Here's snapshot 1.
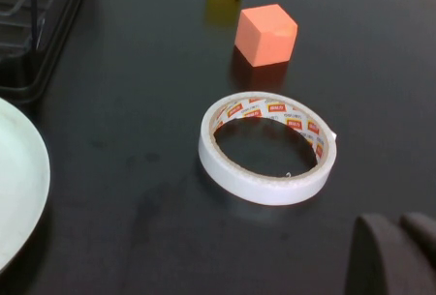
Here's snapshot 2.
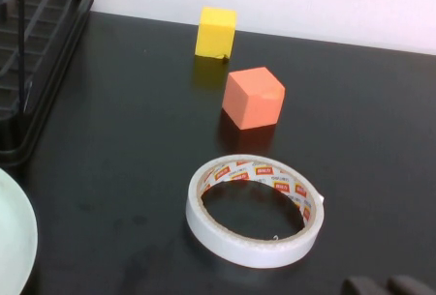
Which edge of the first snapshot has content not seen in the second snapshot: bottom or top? bottom
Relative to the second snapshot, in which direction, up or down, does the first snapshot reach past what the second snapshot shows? down
